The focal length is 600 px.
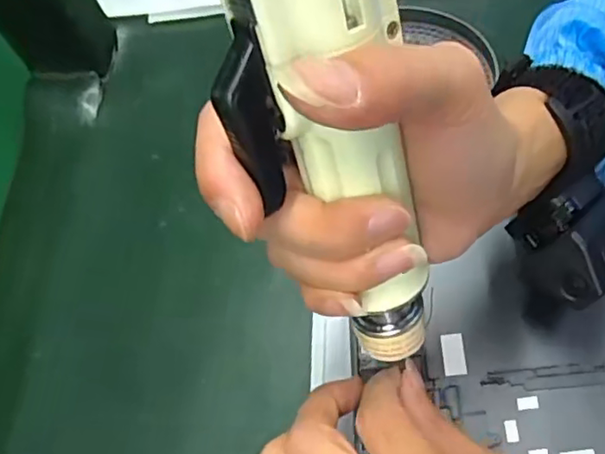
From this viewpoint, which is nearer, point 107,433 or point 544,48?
point 544,48

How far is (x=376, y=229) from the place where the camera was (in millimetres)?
173

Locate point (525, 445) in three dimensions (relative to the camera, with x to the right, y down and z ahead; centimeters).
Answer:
(9.9, 9.8, 25.4)

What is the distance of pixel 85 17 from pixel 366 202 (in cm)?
29.0

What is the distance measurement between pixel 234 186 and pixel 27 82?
1.014 feet

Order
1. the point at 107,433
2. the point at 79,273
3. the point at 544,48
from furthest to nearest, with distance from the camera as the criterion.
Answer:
the point at 79,273, the point at 107,433, the point at 544,48

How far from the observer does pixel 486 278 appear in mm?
293

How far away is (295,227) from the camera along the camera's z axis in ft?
0.579

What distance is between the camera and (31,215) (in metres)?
0.378

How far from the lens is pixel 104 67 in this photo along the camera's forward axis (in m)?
0.416

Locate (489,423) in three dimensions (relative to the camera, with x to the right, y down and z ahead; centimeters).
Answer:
(8.5, 8.9, 26.0)

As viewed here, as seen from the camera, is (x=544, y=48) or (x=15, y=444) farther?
(x=15, y=444)

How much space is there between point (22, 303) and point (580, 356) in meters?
0.285

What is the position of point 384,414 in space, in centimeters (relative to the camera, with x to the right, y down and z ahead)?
(3.0, 6.7, 21.2)

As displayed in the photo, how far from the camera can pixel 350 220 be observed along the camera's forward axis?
0.172 meters

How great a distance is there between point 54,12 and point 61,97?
0.051m

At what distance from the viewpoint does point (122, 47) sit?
43.3cm

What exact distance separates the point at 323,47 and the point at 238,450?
0.202 metres

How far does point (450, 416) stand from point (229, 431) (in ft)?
0.337

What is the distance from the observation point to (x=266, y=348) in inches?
12.07

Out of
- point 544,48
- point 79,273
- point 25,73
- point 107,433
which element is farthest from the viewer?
point 25,73

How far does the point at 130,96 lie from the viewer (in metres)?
0.411

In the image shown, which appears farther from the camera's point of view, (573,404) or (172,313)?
(172,313)
